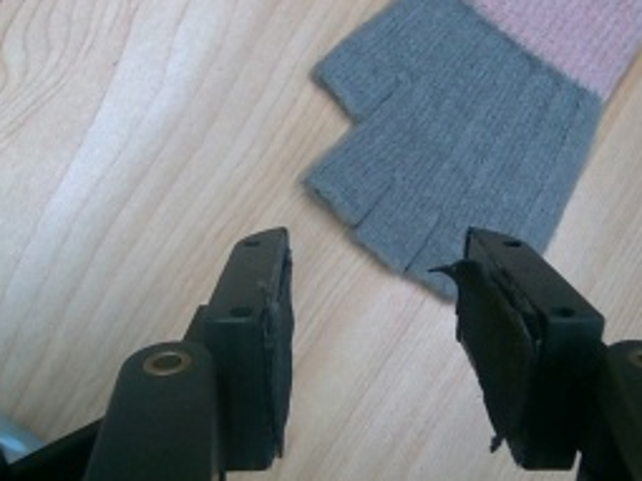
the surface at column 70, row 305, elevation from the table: 0.0 centimetres.
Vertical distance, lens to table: 19.2 centimetres.
